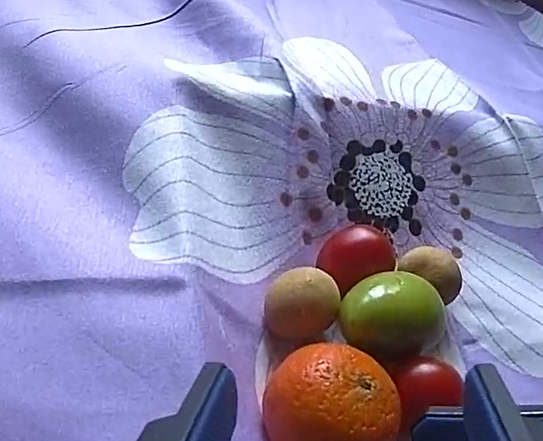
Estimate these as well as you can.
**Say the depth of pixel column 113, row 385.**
The camera is 5.1 inches from pixel column 113, row 385.

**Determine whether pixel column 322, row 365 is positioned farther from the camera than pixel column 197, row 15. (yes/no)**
No

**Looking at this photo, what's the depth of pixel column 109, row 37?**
10.6 inches or so.

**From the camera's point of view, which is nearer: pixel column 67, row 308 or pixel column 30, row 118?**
Pixel column 67, row 308 is closest.

